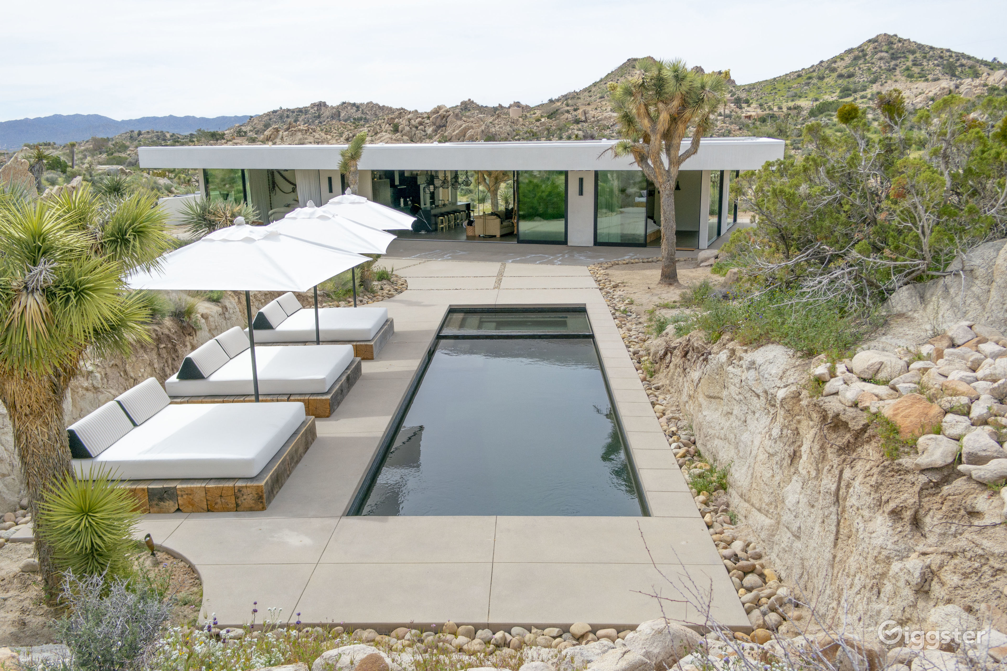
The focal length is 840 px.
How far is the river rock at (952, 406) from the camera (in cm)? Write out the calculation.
Edge pixels: (937, 401), (970, 406)
True size ≈ 25.0 cm
Size in pixels = sqrt((970 - 937)^2 + (406 - 401)^2) = 33 px
Distance = focal length * true size / size in pixels = 840 * 25.0 / 33 = 636.4 cm
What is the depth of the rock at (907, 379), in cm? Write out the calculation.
Edge pixels: (889, 382), (921, 376)
True size ≈ 26.3 cm
Size in pixels = sqrt((921 - 889)^2 + (382 - 376)^2) = 33 px
Distance = focal length * true size / size in pixels = 840 * 26.3 / 33 = 669.5 cm
